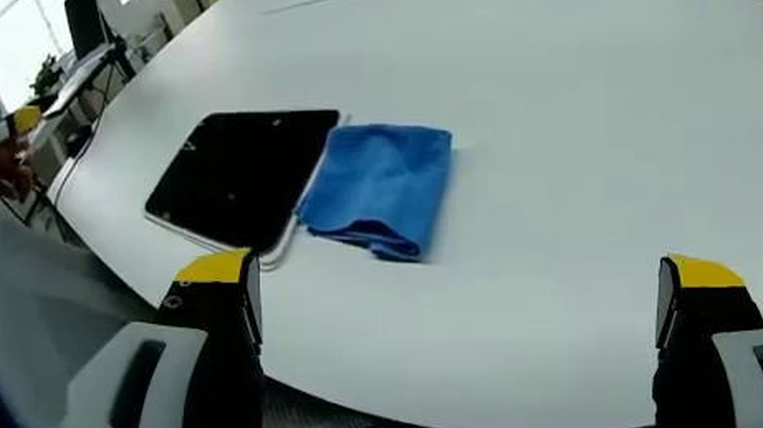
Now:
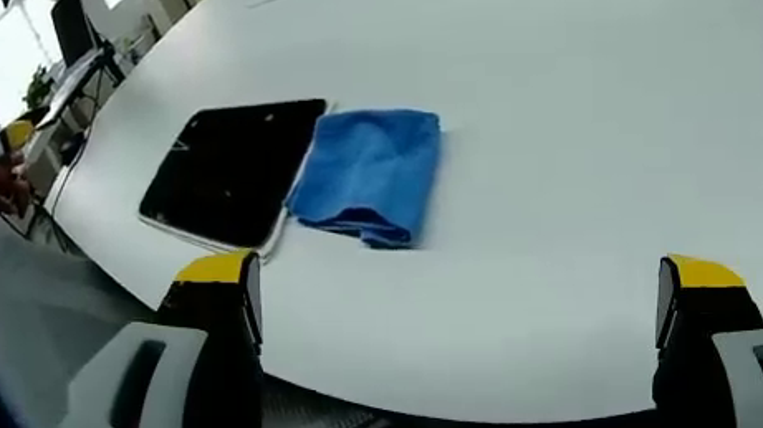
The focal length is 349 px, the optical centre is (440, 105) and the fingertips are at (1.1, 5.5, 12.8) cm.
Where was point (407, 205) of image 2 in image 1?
[417, 220]
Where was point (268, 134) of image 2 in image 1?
[279, 141]
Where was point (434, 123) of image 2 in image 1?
[446, 140]
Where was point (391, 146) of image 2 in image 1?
[403, 162]
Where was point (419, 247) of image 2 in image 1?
[427, 260]
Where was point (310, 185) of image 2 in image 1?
[320, 196]
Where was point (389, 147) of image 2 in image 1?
[401, 163]
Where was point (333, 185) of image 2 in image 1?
[343, 197]
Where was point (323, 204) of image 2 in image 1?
[333, 214]
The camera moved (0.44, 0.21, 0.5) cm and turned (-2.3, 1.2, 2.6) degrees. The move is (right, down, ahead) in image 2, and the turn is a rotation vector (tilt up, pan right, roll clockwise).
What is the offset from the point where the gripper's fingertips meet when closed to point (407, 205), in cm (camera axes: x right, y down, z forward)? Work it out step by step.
Same point in image 1: (417, 220)
Lens distortion: small
Corrected for the turn = (417, 220) rotated by (2.3, -1.2, -2.6) degrees = (415, 206)
Disparity in x = 415 - 407 = 8 px, too small to triangulate
Depth by eye ≈ 20.3 cm
Right of the camera ≈ -2.0 cm
Down from the camera ≈ 6.1 cm
Offset = (right, down, depth) - fingertips = (-2.0, 6.1, 20.3) - (1.1, 5.5, 12.8) = (-3.1, 0.6, 7.5) cm
Would the fingertips close on that exact spot? no
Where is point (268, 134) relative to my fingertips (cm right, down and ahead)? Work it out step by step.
Same point in image 1: (279, 141)
Lens distortion: too large to triangulate
Depth by eye ≈ 29.9 cm
Right of the camera ≈ -16.2 cm
Down from the camera ≈ 2.8 cm
Offset = (right, down, depth) - fingertips = (-16.2, 2.8, 29.9) - (1.1, 5.5, 12.8) = (-17.3, -2.7, 17.1) cm
Would the fingertips close on that exact spot? no
